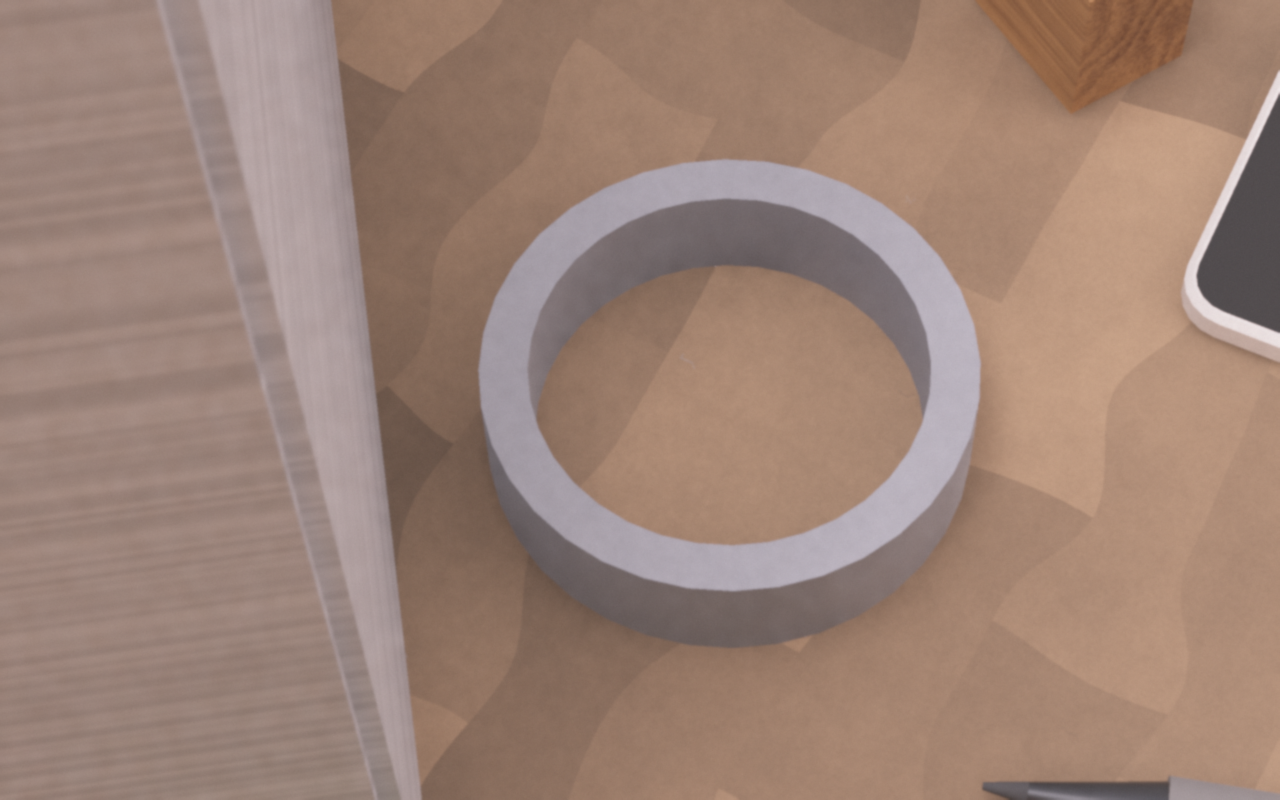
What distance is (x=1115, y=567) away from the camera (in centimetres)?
55.2

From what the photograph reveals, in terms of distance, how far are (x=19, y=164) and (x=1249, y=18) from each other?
37.7 centimetres

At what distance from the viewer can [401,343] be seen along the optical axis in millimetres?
581

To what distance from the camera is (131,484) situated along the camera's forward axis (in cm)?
35.5

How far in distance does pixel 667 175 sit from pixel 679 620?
9.1 cm

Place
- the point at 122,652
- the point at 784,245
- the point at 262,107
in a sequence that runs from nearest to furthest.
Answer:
the point at 262,107
the point at 122,652
the point at 784,245

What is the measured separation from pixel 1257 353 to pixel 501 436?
0.496 feet

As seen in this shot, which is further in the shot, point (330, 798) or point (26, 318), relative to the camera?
point (330, 798)

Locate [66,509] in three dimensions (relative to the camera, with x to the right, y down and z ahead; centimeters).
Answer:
(-7.1, 1.3, 35.8)

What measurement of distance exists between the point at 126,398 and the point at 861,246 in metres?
0.249

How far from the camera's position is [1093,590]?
0.550m

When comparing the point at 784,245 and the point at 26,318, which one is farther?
the point at 784,245

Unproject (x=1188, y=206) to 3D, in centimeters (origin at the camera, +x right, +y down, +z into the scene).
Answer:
(11.2, -3.9, 59.3)

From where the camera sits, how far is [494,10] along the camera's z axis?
62.2 centimetres

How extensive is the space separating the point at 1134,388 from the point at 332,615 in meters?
0.223

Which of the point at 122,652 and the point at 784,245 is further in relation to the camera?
the point at 784,245

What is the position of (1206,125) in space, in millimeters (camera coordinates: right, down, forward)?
(117, -57, 603)

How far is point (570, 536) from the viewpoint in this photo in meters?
0.531

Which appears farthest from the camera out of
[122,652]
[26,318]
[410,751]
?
[410,751]

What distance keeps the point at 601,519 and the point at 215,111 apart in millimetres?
242

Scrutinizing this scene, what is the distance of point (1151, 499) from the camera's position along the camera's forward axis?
559 mm

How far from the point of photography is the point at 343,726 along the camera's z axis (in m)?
0.424

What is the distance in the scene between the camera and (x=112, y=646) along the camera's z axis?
0.392 meters
